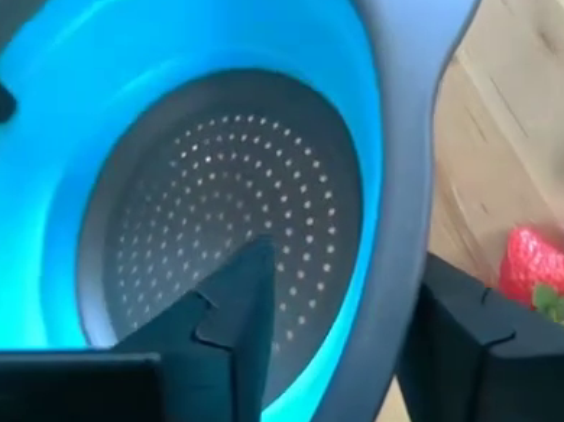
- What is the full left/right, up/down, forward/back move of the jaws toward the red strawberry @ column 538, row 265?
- 8.6 cm right, 4.3 cm down, 5.8 cm forward
